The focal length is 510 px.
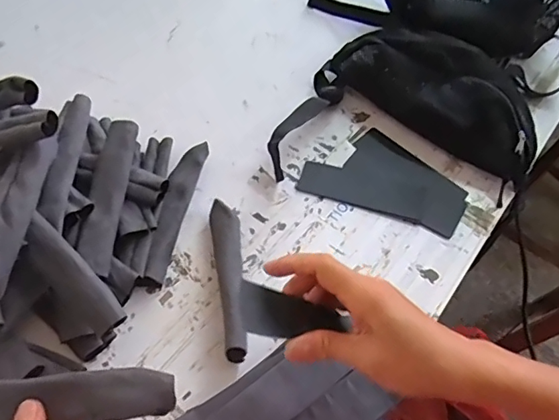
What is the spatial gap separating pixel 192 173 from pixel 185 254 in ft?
0.316

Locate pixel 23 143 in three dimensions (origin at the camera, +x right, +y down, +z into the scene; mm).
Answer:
(-249, -64, 501)

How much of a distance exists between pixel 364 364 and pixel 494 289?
3.862ft

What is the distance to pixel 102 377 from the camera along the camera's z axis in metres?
0.371

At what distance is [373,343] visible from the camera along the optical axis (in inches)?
13.41

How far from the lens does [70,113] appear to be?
22.71 inches

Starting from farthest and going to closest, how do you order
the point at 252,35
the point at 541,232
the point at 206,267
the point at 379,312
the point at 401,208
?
the point at 541,232, the point at 252,35, the point at 401,208, the point at 206,267, the point at 379,312

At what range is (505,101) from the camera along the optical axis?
0.608 m

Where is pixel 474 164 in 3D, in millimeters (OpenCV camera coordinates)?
(250, -58, 659)

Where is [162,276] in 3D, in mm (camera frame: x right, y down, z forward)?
(-122, 69, 535)

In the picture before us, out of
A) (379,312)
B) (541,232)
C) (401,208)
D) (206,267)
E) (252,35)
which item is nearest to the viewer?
(379,312)

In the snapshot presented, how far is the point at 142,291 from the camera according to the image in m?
0.537

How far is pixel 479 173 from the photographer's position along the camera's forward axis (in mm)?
653

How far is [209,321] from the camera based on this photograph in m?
0.522

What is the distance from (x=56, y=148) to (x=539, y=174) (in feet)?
4.472

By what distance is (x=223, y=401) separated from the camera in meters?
0.456

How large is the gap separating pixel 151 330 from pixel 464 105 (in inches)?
17.73

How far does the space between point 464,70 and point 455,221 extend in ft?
0.677

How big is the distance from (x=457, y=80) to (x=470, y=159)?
0.102 metres

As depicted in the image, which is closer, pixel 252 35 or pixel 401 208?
pixel 401 208

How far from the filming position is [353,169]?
2.085ft

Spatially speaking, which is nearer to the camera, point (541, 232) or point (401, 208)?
point (401, 208)
